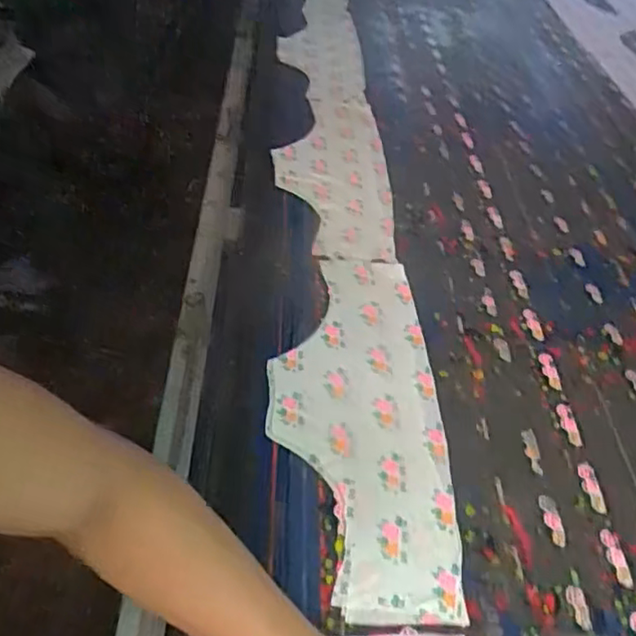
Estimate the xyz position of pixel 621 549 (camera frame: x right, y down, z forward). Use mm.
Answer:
(285, 217, 602)

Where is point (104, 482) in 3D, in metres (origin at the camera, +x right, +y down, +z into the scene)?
(-0.141, 0.108, 0.411)

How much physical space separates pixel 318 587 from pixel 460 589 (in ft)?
0.406

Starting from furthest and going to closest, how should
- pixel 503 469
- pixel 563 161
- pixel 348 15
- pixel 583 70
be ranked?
pixel 583 70 > pixel 348 15 > pixel 563 161 > pixel 503 469

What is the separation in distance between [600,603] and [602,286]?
0.473 meters

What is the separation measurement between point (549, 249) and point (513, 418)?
1.089 feet

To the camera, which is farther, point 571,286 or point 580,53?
point 580,53

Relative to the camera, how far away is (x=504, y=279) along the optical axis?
87.8 cm

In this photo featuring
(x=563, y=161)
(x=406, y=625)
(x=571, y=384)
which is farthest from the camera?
(x=563, y=161)

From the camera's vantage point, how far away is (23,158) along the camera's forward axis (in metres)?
0.692

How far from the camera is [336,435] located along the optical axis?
2.166 ft

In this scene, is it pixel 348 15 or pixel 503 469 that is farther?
pixel 348 15

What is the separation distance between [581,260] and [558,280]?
65 millimetres

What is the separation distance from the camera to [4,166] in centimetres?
69.5

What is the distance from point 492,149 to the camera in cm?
112.7

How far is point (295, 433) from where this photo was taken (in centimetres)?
66.0

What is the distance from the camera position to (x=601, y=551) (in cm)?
59.9

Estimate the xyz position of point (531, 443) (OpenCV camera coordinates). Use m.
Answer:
(0.227, 0.134, 0.677)

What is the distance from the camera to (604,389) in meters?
0.750

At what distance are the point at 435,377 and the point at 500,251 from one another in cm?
27.6

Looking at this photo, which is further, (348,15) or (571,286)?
(348,15)

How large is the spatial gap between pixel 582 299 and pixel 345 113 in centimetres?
53.8

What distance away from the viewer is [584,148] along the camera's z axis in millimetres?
1095
